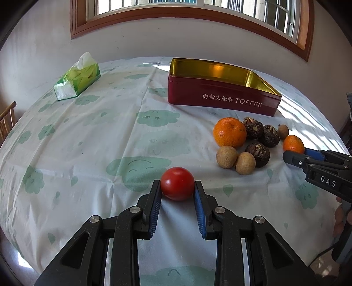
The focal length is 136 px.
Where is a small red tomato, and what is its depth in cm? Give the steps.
Pixel: (177, 183)
Edge pixels: (177, 166), (177, 201)
Span in the image = 201 − 166 = 35 px
Actual span ≈ 2.9 cm
Distance = focal length × actual span ÷ span in the image = 136 × 2.9 ÷ 35 = 11.3 cm
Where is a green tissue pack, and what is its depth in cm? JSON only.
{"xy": [77, 77], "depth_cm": 24.4}
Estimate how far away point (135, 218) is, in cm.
7.0
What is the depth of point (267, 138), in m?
0.16
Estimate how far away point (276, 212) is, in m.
0.11
